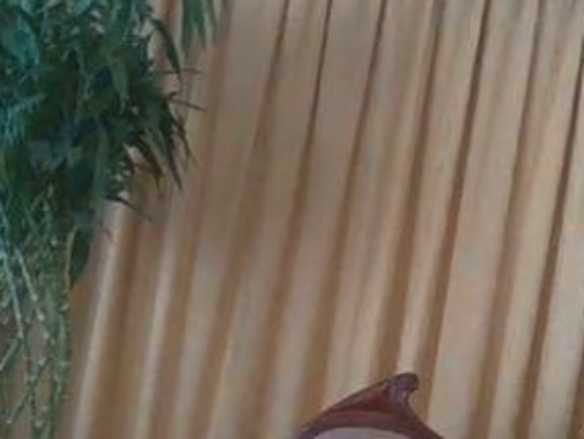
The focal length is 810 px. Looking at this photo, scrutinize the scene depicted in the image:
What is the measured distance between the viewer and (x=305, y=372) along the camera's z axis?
8.785ft

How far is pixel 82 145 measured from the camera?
2.077 m

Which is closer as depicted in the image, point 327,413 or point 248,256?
point 327,413

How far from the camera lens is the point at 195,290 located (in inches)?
108.31

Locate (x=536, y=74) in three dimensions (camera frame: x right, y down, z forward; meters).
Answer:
(0.819, -0.483, 2.703)

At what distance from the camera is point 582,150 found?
262.9 cm

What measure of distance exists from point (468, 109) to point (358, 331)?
833mm

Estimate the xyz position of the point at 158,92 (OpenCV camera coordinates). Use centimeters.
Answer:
(-33.7, -31.8, 216.2)

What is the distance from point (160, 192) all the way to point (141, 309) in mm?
395

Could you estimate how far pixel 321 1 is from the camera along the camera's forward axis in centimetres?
282.8

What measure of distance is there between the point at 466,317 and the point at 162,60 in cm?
131.8

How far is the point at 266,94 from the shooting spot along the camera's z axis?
280.7 cm

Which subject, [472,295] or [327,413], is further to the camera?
[472,295]

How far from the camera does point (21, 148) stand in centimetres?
205.2

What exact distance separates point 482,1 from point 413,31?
0.255 metres

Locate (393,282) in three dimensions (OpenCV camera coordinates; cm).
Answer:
(33.9, 21.3, 267.0)

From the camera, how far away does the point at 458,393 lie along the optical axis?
2.584 metres

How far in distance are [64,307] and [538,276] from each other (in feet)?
4.844

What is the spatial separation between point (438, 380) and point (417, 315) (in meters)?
0.228

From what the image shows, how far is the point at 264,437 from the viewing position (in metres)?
2.648

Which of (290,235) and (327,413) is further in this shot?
(290,235)
